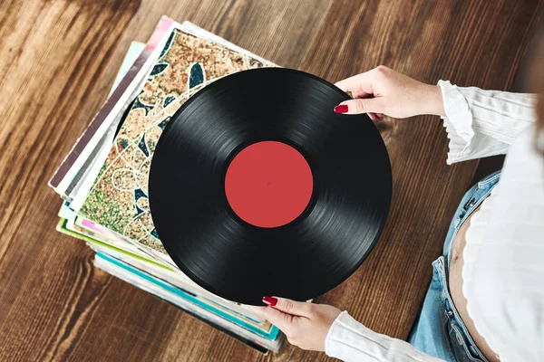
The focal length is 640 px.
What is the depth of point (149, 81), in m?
0.90
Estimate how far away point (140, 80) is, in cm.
91.9
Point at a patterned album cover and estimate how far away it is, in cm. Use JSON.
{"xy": [148, 127], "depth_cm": 89.2}
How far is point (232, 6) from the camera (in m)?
1.03
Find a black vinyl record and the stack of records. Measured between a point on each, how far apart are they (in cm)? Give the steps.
Black vinyl record: pixel (310, 207), depth ≈ 79.8 cm
Stack of records: pixel (126, 172), depth ≈ 88.1 cm
Difference in the image plane ≈ 25.2 cm
Depth difference = 88.1 − 79.8 = 8.3 cm
Total distance = √(difference in the image plane² + depth difference²) = √(25.2² + 8.3²) = 26.5 cm
